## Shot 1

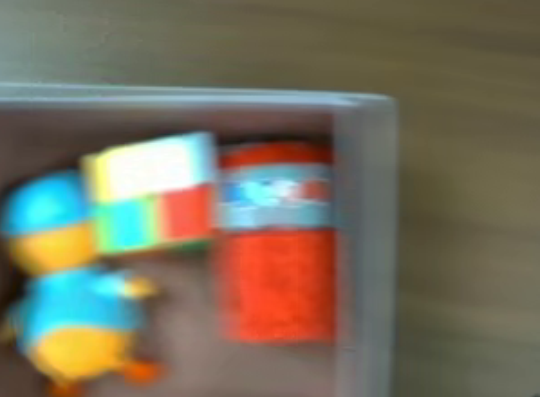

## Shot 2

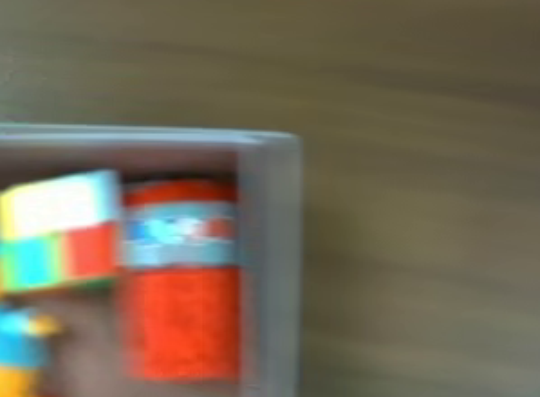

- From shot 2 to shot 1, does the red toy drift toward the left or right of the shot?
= right
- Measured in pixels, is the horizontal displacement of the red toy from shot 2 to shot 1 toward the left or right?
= right
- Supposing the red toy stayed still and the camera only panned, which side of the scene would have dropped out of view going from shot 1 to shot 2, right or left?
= left
